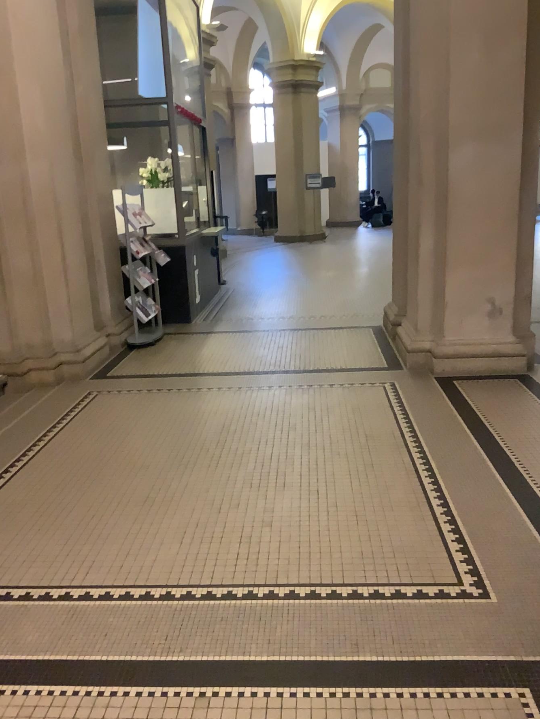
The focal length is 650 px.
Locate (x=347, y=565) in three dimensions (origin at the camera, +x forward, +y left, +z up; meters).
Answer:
(2.63, -0.31, -0.83)

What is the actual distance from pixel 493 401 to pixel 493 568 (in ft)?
6.75

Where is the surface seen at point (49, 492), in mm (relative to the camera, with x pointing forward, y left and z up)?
(3381, 1145, -692)

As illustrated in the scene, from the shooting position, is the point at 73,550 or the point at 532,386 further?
the point at 532,386

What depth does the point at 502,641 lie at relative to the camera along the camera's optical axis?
2152 mm

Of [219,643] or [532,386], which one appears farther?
[532,386]

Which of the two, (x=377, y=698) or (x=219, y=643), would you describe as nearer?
(x=377, y=698)

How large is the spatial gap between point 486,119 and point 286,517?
3354 millimetres

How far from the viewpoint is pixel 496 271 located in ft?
16.1

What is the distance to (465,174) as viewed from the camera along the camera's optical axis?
15.9 ft

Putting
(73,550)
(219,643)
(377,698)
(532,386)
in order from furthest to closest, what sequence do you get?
(532,386)
(73,550)
(219,643)
(377,698)

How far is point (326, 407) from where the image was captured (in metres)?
4.46

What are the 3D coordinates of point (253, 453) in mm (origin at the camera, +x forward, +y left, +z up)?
(3751, 97, -541)

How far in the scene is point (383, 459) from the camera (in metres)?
3.60

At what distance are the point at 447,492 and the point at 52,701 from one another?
77.7 inches

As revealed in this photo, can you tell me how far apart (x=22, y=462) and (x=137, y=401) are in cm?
109

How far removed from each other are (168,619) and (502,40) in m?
4.32

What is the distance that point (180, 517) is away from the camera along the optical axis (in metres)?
3.07

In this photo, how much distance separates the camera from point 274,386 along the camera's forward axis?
4.93m

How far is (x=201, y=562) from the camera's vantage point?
269cm

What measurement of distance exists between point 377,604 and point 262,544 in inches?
24.2

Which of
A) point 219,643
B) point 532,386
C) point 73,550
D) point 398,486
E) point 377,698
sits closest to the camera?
point 377,698

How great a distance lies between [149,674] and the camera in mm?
2093
